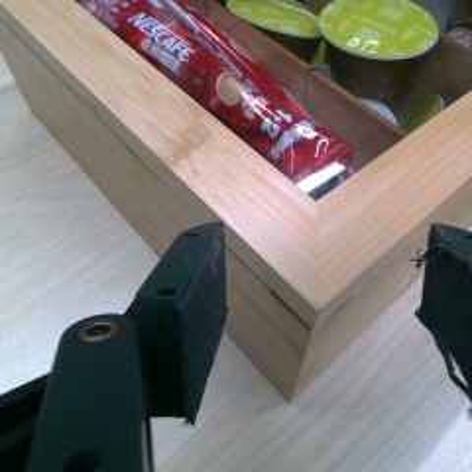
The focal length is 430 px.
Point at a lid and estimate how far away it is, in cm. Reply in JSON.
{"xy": [376, 28], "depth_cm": 18.4}
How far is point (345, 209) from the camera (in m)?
0.120
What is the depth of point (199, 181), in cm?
12.1
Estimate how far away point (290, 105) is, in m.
0.157
